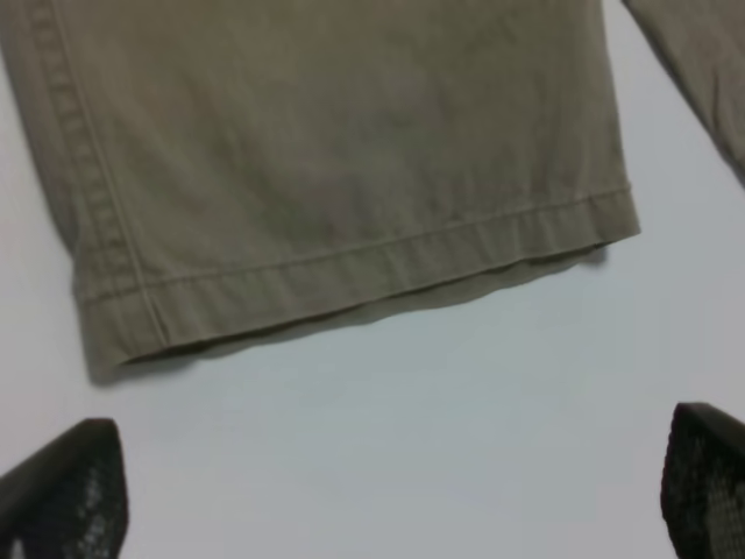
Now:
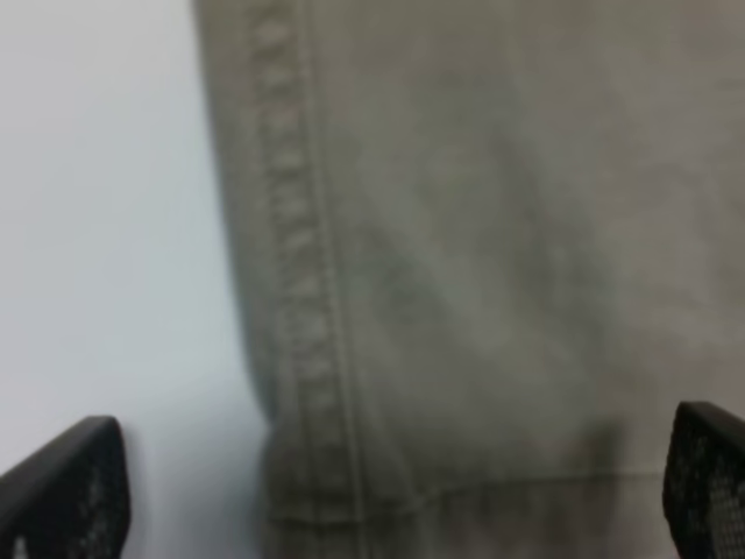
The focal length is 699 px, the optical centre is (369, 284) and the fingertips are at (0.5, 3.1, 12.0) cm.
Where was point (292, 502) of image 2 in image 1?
[98, 279]
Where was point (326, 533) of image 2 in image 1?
[123, 296]
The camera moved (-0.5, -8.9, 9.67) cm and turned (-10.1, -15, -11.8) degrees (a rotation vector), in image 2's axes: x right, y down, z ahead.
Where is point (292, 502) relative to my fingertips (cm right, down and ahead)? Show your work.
Same point in image 1: (98, 279)
Lens distortion: small
Without the rotation = (98, 279) rotated by (10.1, 15, 11.8) degrees = (308, 123)
Disparity in y = 123 - 502 = -379 px
Pixels from centre = 123 - 284 = -161 px
Depth = (focal length * move down - pixels from centre * move ahead) / disparity = (699 * (-8.9) - (-161) * 9.67) / (-379) = (-6221.1 - (-1556.87)) / (-379) = -4664.23 / (-379) = 12.3 cm
Right of the camera = (x - centre x) * depth / focal length = (292 - 369) * 12.3 / 699 = -1.4 cm
Down from the camera = (y - centre y) * depth / focal length = (502 - 284) * 12.3 / 699 = 3.8 cm
Offset = (right, down, depth) - fingertips = (-1.4, 3.8, 12.3) - (0.5, 3.1, 12.0) = (-1.9, 0.7, 0.3) cm
Between the fingers? yes
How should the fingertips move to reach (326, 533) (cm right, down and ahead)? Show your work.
Same point in image 1: (123, 296)
Lens distortion: small
Without the rotation = (123, 296) rotated by (10.1, 15, 11.8) degrees = (327, 144)
Disparity in y = 144 - 533 = -389 px
Pixels from centre = 144 - 284 = -140 px
Depth = (focal length * move down - pixels from centre * move ahead) / disparity = (699 * (-8.9) - (-140) * 9.67) / (-389) = (-6221.1 - (-1353.8)) / (-389) = -4867.3 / (-389) = 12.5 cm
Right of the camera = (x - centre x) * depth / focal length = (326 - 369) * 12.5 / 699 = -0.8 cm
Down from the camera = (y - centre y) * depth / focal length = (533 - 284) * 12.5 / 699 = 4.5 cm
Offset = (right, down, depth) - fingertips = (-0.8, 4.5, 12.5) - (0.5, 3.1, 12.0) = (-1.3, 1.4, 0.5) cm
Between the fingers? maybe
